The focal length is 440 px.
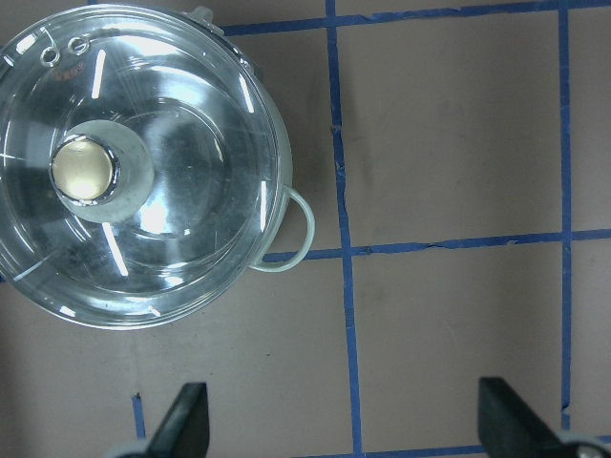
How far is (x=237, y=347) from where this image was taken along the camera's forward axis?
49.1 cm

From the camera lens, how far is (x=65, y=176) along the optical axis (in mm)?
275

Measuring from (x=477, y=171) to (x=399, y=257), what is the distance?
121 millimetres

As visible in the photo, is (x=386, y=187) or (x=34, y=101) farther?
(x=386, y=187)

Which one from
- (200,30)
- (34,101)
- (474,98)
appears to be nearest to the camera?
(200,30)

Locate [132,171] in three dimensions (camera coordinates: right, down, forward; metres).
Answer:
(-0.116, -0.038, 0.294)

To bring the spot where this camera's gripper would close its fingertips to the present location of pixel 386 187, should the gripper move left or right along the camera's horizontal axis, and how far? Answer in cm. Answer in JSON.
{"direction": "right", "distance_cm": 7.1}

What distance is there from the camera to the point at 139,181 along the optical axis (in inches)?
11.74

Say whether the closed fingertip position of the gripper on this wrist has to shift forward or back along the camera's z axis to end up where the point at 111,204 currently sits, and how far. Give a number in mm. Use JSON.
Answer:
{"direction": "forward", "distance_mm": 129}

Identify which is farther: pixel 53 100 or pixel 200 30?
pixel 53 100

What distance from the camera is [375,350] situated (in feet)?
1.607

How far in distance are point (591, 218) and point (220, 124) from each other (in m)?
0.396

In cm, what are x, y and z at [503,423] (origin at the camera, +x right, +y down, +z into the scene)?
(5.6, 5.5, 12.6)

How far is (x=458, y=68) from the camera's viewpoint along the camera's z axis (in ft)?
1.489

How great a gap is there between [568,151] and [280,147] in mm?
316

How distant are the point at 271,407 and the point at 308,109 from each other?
33.0 centimetres

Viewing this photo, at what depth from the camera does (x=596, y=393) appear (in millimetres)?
493

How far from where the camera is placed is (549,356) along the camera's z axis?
0.488 m

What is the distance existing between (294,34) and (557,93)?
0.276 metres

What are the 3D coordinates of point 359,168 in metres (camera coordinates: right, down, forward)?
(0.055, -0.064, 0.466)

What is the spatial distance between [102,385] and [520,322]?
0.469m

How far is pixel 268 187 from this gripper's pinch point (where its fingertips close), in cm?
20.7

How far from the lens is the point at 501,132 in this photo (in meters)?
0.461

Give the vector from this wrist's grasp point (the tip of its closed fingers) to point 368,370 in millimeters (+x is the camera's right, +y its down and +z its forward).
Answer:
(55, 100, 332)

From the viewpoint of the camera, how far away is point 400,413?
49.8 cm

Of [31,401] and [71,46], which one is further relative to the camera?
[31,401]

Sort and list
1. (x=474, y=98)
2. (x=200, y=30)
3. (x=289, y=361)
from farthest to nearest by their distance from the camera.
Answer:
(x=289, y=361) → (x=474, y=98) → (x=200, y=30)
